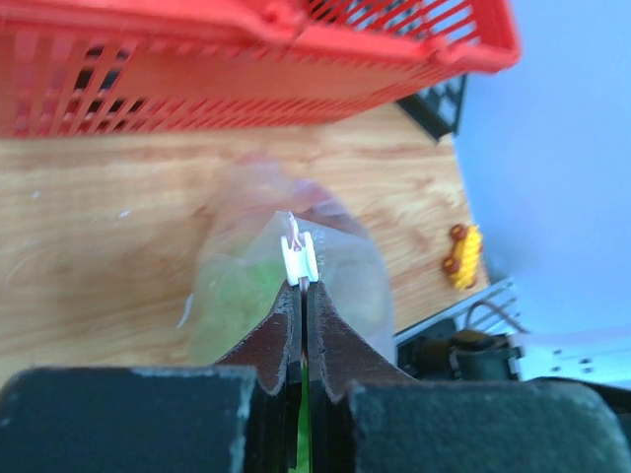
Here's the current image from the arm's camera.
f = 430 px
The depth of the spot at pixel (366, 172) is 60.2cm.
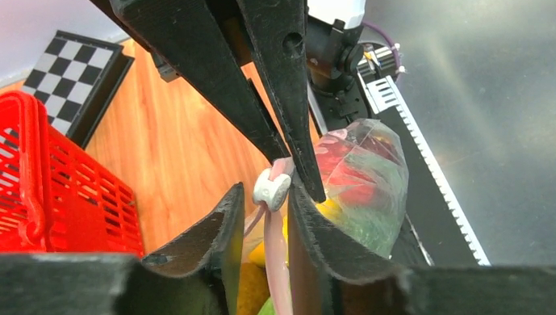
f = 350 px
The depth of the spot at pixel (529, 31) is 51.6cm.
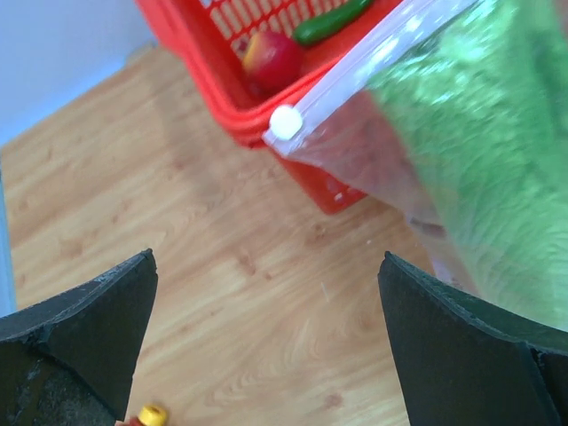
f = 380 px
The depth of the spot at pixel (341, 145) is 21.3cm.
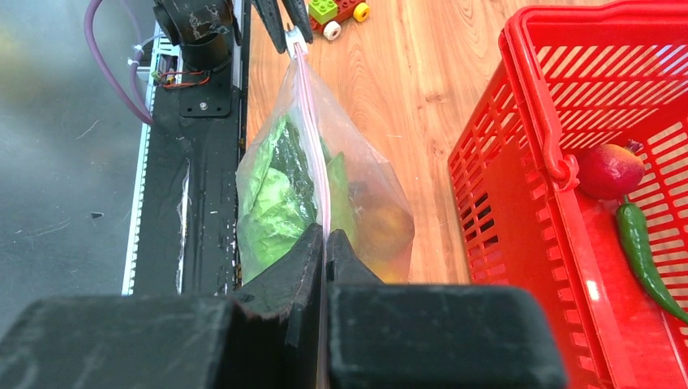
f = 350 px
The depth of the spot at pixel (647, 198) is 46.5cm.
